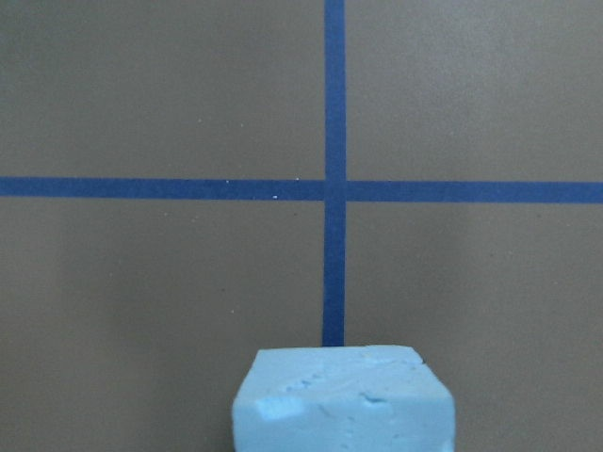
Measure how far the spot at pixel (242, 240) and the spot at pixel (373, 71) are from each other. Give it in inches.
Between the spot at pixel (242, 240) and the spot at pixel (373, 71), the distance is 4.0 inches.

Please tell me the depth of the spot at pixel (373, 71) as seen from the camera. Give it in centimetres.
The depth of the spot at pixel (373, 71) is 20.8 centimetres.

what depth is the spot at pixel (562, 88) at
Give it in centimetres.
The depth of the spot at pixel (562, 88) is 20.2 centimetres.

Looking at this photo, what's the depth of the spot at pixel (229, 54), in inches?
Relative to the camera, the spot at pixel (229, 54) sits at a depth of 8.3 inches.

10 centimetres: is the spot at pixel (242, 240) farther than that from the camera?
yep

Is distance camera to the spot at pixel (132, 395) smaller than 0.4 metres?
yep

